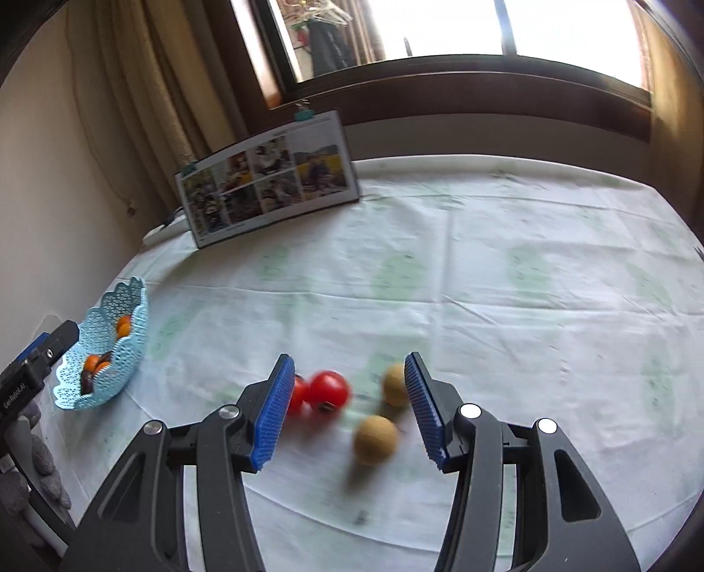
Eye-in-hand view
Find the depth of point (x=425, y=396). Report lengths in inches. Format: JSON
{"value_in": 3.4}
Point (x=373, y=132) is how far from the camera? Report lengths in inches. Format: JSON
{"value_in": 25.1}
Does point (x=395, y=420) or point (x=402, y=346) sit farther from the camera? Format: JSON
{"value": "point (x=402, y=346)"}
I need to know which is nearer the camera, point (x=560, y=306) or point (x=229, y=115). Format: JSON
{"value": "point (x=560, y=306)"}
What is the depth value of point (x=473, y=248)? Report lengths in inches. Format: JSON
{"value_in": 9.6}
